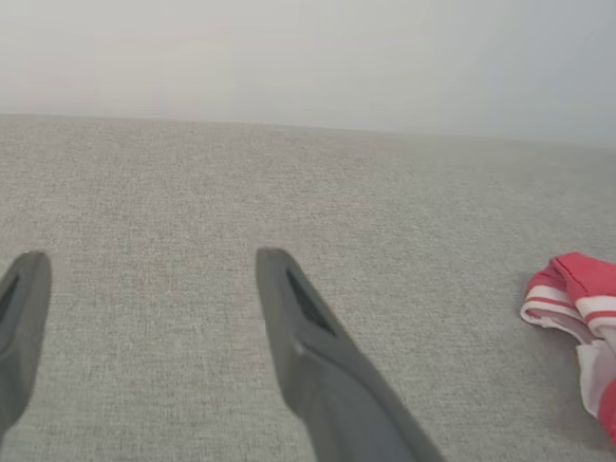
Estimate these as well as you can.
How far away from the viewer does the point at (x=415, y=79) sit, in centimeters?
62.7 cm

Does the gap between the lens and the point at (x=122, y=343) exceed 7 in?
yes

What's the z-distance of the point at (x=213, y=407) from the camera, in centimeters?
21.4 cm

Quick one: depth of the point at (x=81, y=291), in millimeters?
243 mm

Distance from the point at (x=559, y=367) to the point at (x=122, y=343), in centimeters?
19.4 cm

